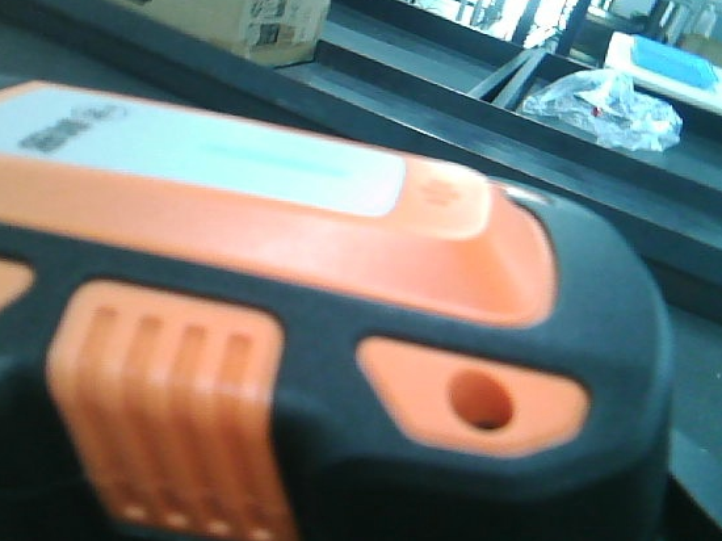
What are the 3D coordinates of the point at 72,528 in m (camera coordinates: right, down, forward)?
(-0.031, 0.027, 0.072)

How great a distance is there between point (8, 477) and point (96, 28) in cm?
82.7

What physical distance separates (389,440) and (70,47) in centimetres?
88.3

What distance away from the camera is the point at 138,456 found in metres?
0.063

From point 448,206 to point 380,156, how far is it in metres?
0.019

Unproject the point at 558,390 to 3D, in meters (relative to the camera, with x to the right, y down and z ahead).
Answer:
(0.019, 0.011, 0.061)

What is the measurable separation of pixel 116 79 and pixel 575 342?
2.673 ft

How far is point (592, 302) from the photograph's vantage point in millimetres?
69

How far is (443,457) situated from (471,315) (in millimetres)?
15

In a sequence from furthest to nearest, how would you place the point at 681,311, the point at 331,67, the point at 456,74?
the point at 456,74, the point at 331,67, the point at 681,311

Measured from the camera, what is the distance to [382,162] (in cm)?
9.2

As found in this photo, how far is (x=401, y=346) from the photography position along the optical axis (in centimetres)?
6.4

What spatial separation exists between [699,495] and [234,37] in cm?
76.1

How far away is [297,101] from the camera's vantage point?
2.393 ft

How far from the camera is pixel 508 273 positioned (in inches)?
2.79

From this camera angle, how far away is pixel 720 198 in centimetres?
85.2

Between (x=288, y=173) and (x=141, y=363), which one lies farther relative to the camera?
(x=288, y=173)

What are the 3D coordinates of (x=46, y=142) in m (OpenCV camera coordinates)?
(-0.039, -0.016, 0.081)

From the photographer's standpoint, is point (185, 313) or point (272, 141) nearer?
point (185, 313)

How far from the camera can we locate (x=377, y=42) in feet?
4.663

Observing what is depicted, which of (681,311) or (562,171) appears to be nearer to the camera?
(681,311)

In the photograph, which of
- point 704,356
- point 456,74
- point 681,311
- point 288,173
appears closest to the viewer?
point 288,173

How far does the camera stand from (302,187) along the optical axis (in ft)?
0.268
